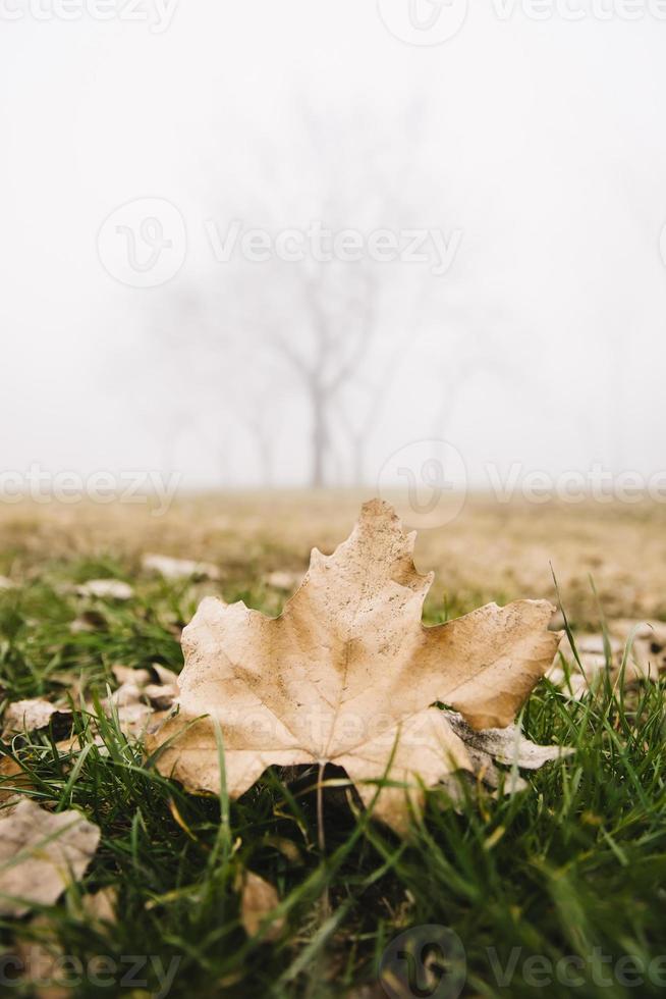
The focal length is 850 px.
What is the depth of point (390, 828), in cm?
31.3
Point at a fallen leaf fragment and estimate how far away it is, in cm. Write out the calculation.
Position in the image: (348, 678)
Edge pixels: (147, 739), (556, 635)
Size in pixels = √((556 - 147)² + (739 - 635)²) = 422 px
Actual size ≈ 16.0 cm
Distance = focal length · actual size / size in pixels = 850 · 16.0 / 422 = 32.2 cm
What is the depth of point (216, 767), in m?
0.32
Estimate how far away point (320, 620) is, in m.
0.33
